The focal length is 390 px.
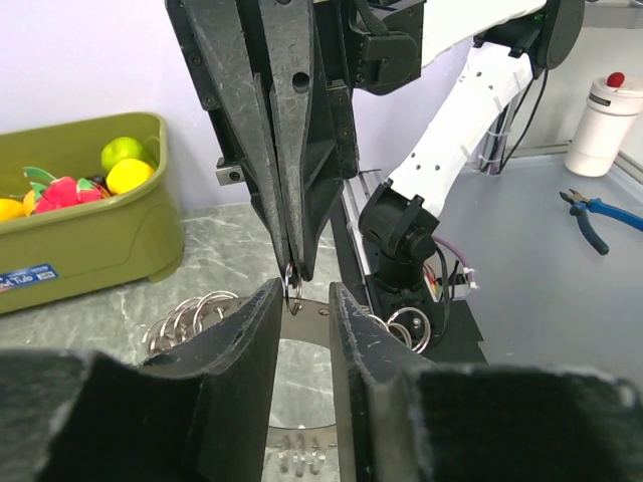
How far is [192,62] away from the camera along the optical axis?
0.17 m

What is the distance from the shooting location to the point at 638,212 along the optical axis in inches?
25.52

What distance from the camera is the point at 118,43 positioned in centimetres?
59.1

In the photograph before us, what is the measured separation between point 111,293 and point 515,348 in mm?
558

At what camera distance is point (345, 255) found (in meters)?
0.61

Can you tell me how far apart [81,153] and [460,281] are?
2.121 feet

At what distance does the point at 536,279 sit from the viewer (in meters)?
0.55

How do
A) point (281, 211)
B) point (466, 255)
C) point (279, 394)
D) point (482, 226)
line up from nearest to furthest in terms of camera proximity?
point (281, 211)
point (279, 394)
point (466, 255)
point (482, 226)

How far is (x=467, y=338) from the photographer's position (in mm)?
484

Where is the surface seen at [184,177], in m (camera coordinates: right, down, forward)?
(-0.257, -0.126, 0.744)

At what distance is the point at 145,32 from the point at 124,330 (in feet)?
1.44

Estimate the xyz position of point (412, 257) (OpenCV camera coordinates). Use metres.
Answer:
(0.109, 0.017, 0.465)

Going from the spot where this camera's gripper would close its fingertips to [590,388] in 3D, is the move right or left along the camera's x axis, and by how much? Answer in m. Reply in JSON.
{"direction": "right", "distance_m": 0.028}

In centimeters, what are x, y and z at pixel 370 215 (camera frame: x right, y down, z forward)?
(6.0, -3.4, 47.1)

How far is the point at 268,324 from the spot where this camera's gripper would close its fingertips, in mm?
31

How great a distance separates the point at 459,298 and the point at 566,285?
0.15 metres

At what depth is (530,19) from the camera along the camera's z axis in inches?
15.62

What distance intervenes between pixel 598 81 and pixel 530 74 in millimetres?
349

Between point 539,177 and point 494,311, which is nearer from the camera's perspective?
point 494,311

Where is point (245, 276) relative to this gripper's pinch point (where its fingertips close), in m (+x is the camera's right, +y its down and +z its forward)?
(-0.106, 0.032, 0.441)

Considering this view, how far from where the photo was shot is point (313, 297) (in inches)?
21.82

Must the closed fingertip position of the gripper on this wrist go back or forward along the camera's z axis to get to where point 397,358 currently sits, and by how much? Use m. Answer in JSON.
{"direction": "back", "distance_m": 0.071}

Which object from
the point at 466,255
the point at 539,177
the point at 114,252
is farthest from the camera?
the point at 539,177

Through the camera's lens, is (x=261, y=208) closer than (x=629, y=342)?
Yes

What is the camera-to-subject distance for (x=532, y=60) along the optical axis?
16.23 inches

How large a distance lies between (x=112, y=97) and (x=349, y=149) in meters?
0.59

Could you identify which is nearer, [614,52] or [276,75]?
[276,75]
